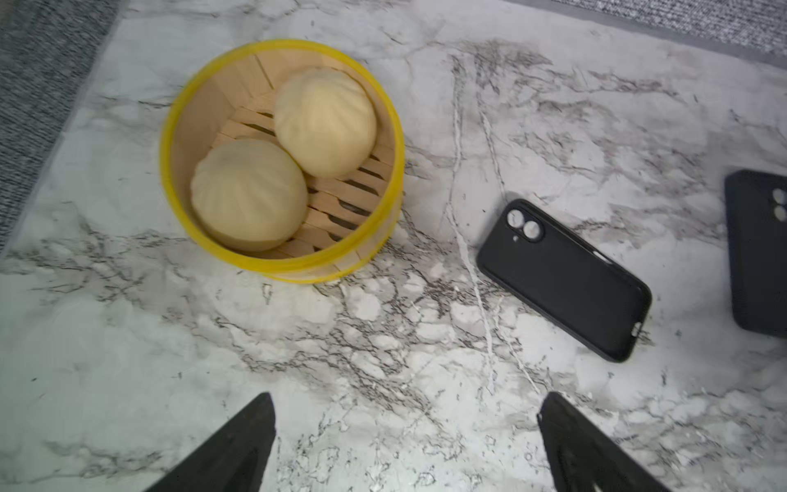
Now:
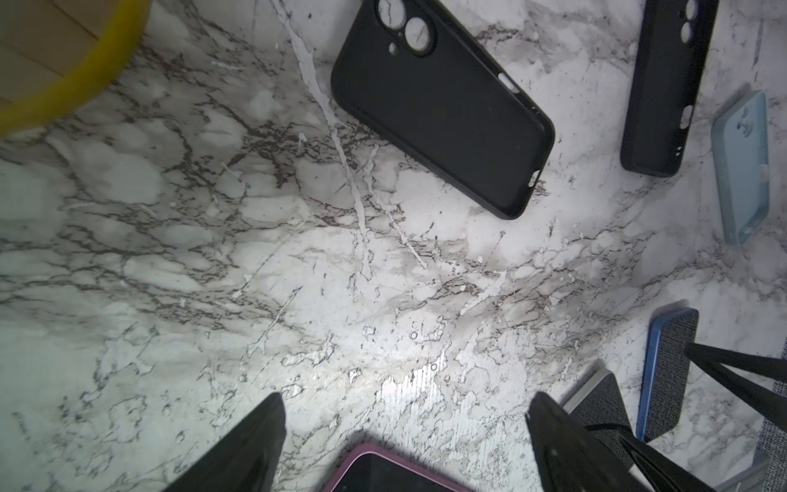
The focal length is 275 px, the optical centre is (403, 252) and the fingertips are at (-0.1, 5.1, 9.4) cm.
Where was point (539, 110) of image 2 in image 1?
[632, 276]
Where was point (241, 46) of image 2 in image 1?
[431, 240]
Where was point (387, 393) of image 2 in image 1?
out of view
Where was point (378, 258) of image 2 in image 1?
[500, 378]
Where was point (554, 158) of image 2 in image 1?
[655, 312]
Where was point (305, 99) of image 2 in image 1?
[460, 267]
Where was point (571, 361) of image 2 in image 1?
out of view
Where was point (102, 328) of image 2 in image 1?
[331, 393]
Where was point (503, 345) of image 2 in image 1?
out of view
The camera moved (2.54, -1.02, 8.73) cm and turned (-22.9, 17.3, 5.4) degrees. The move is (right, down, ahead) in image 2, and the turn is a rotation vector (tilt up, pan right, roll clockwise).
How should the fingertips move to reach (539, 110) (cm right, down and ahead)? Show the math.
Match in image 1: (632, 276)
Lens distortion: small, but non-square pixels can throw off triangulation
Estimated depth ≈ 19.3 cm
Right of the camera ≈ 9.5 cm
Down from the camera ≈ -9.3 cm
Offset = (right, down, depth) - fingertips = (9.5, -9.3, 19.3) - (-0.1, 5.1, 9.4) = (9.6, -14.4, 9.9) cm
If I closed now, would that point be between the fingertips? no
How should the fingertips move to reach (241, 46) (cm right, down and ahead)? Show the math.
Match in image 1: (431, 240)
Lens distortion: small
Corrected for the turn = (431, 240) rotated by (22.9, -17.3, -5.4) degrees = (337, 121)
Parallax in x = 337 - 241 = 96 px
Pixels from centre = 337 - 403 = -66 px
Depth = (focal length · move right - pixels from centre · move ahead) / parallax = (275 · 2.54 - (-66) · 8.73) / 96 = (698.5 - (-576.18)) / 96 = 1274.68 / 96 = 13.3 cm
Right of the camera ≈ -7.9 cm
Down from the camera ≈ -9.4 cm
Offset = (right, down, depth) - fingertips = (-7.9, -9.4, 13.3) - (-0.1, 5.1, 9.4) = (-7.8, -14.5, 3.9) cm
If I closed now, would that point be between the fingertips? no
